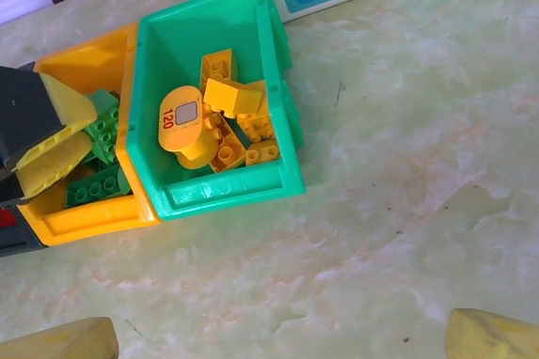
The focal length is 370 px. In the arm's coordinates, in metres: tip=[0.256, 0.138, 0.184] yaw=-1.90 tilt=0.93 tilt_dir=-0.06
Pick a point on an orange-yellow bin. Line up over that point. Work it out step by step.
Orange-yellow bin: at (92, 56)
Going straight down, the gripper lands at: (369, 349)
Error right in the image ≈ -0.219 m
Error up in the image ≈ 0.263 m
Image right, in the arm's axes = (cos(yaw), sin(yaw)) = (cos(-1.90), sin(-1.90)) = (-0.323, -0.946)
Image up, in the arm's axes = (-sin(yaw), cos(yaw)) = (0.946, -0.323)
Move = error right × image right + error up × image up = -0.219 × (-0.323, -0.946) + 0.263 × (0.946, -0.323) = (0.320, 0.122) m
Target = tip + move = (0.256, 0.138) + (0.320, 0.122) = (0.576, 0.260) m
Distance to move = √(0.320² + 0.122²) = 0.342 m
Lined up before moving (within 0.02 m)? 0.342 ≥ 0.02, so no
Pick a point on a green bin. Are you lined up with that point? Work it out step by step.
Green bin: at (224, 197)
Going straight down, the gripper lands at: (369, 349)
Error right in the image ≈ -0.090 m
Error up in the image ≈ 0.108 m
Image right, in the arm's axes = (cos(yaw), sin(yaw)) = (cos(-1.90), sin(-1.90)) = (-0.323, -0.946)
Image up, in the arm's axes = (-sin(yaw), cos(yaw)) = (0.946, -0.323)
Move = error right × image right + error up × image up = -0.090 × (-0.323, -0.946) + 0.108 × (0.946, -0.323) = (0.131, 0.050) m
Target = tip + move = (0.256, 0.138) + (0.131, 0.050) = (0.387, 0.188) m
Distance to move = √(0.131² + 0.050²) = 0.140 m
Lined up (within 0.02 m)? 0.140 ≥ 0.02, so no
